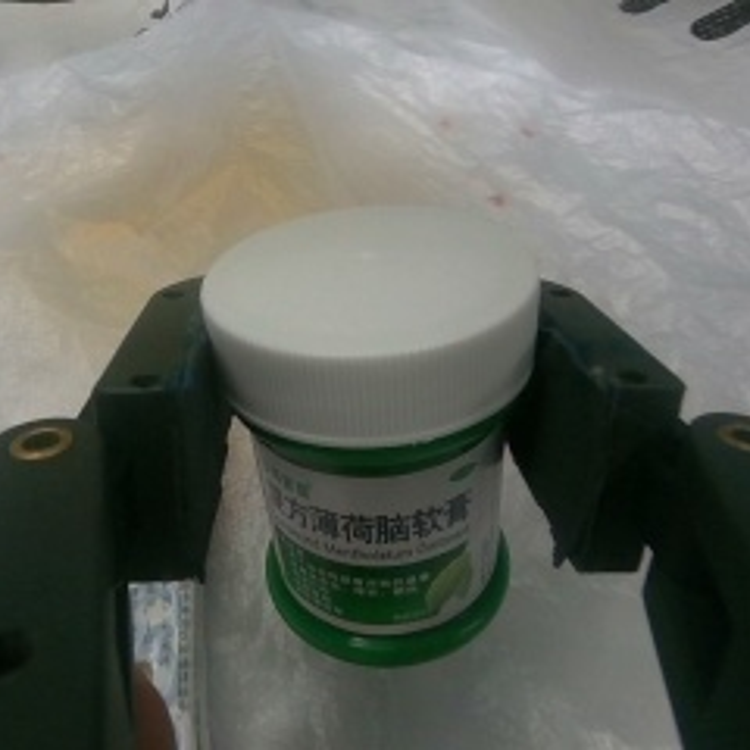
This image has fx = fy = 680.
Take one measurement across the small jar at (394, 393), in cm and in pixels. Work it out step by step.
Real size: about 7.2 cm
Edge pixels: (351, 210), (455, 647)
Size in the image = sqrt((455 - 351)^2 + (647 - 210)^2) = 449 px
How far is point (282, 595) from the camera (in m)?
0.12
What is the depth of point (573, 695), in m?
0.11
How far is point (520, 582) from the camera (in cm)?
12.6
